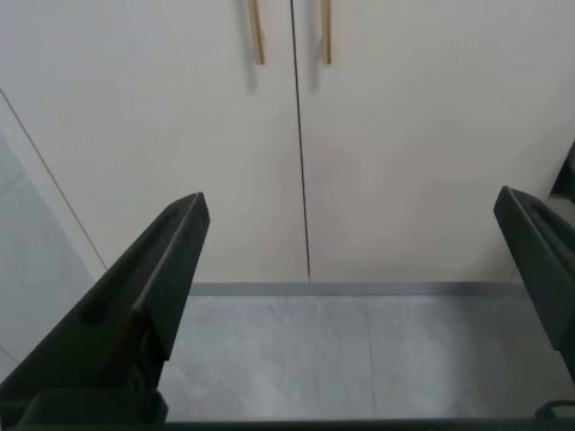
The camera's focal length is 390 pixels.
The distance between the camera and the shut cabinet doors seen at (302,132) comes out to 55 cm.
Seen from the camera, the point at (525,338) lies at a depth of 74 cm.
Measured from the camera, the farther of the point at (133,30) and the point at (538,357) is the point at (538,357).
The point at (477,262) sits 70 cm from the camera.
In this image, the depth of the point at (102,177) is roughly 63 cm.
